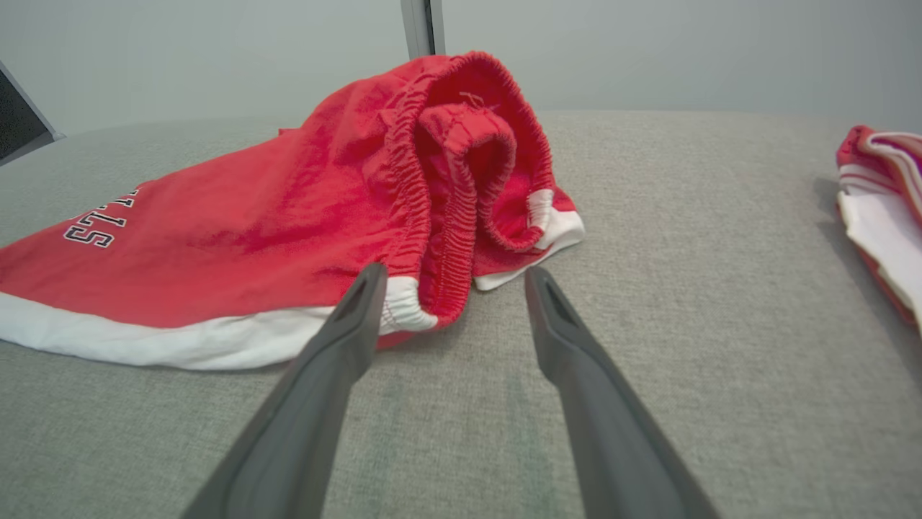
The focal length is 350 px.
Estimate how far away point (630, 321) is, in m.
0.15
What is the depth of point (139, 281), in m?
0.19
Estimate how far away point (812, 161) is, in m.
0.24
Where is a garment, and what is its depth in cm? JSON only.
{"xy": [193, 278], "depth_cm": 18.5}
